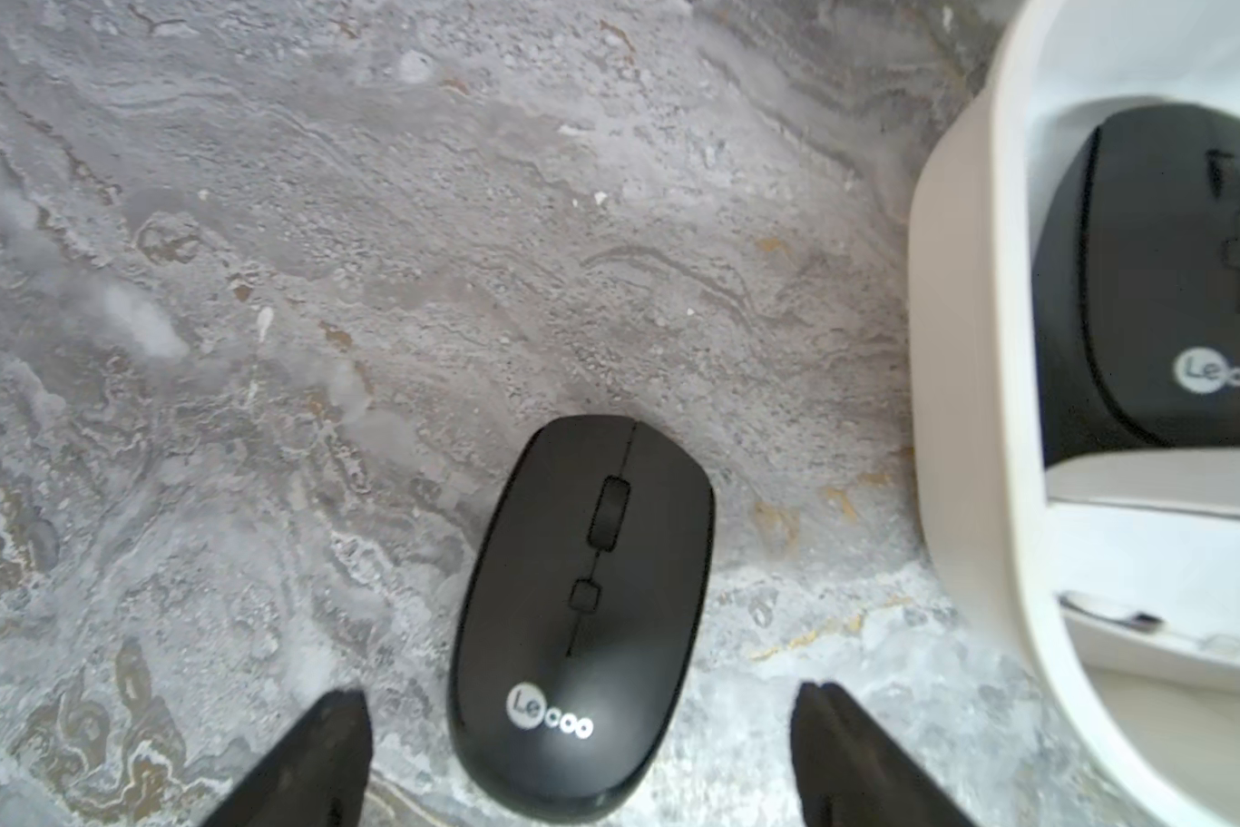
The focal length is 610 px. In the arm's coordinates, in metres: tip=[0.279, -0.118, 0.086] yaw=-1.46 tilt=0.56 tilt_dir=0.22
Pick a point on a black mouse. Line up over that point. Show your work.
Black mouse: pixel (592, 566)
Spot straight below the gripper: (595, 613)
Error right in the image ≈ -0.001 m
Error up in the image ≈ 0.009 m
Image right, in the arm's axes = (cos(yaw), sin(yaw)) = (cos(-1.46), sin(-1.46)) = (0.111, -0.994)
Image up, in the arm's axes = (-sin(yaw), cos(yaw)) = (0.994, 0.111)
Move = error right × image right + error up × image up = -0.001 × (0.111, -0.994) + 0.009 × (0.994, 0.111) = (0.009, 0.002) m
New position = tip + move = (0.279, -0.118) + (0.009, 0.002) = (0.288, -0.116) m
Length of the move = √(0.009² + 0.002²) = 0.009 m
Lined up before moving (within 0.02 m)? 0.009 < 0.02, so yes
